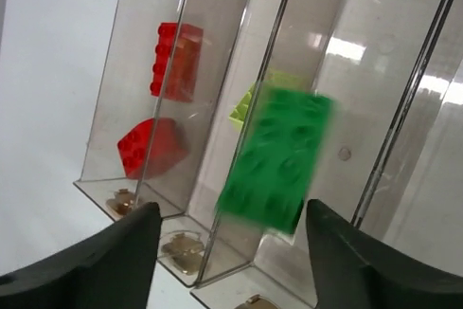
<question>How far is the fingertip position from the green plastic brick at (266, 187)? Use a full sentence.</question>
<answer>The green plastic brick at (266, 187) is located 1.6 centimeters from the end effector's fingertips.</answer>
